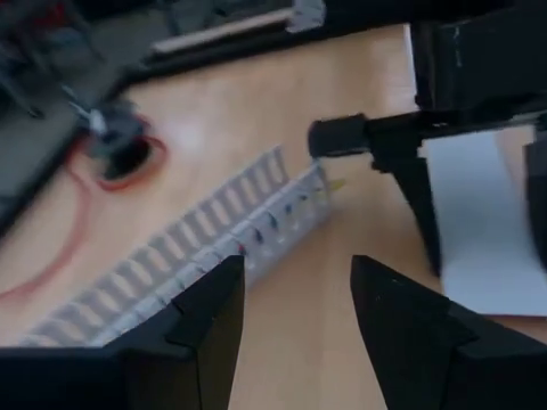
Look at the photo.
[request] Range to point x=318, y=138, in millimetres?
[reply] 209 millimetres
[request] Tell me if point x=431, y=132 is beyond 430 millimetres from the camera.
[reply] nope
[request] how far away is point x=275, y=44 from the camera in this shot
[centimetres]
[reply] 53.4 centimetres
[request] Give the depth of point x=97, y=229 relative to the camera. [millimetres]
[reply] 347 millimetres
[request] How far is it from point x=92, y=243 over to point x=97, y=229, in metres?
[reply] 0.017 metres
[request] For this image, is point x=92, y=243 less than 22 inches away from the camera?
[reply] yep
